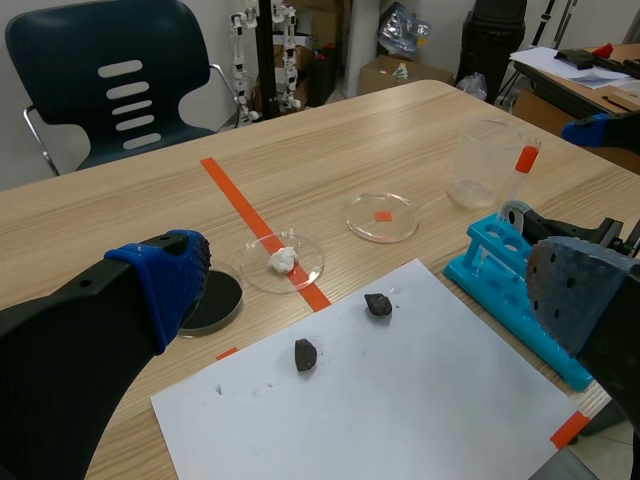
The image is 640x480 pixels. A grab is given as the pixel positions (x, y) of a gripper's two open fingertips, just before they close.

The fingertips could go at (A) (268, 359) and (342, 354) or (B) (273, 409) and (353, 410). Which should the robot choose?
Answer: A

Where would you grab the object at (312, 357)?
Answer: [[282, 358], [328, 357]]

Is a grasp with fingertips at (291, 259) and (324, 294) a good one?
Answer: No

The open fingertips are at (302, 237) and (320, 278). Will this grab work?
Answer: No

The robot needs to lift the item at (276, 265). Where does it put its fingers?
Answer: [[258, 265], [306, 263]]

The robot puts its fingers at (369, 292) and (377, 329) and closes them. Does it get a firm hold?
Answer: Yes

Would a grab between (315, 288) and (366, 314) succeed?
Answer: No

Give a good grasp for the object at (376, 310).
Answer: [[352, 304], [400, 315]]

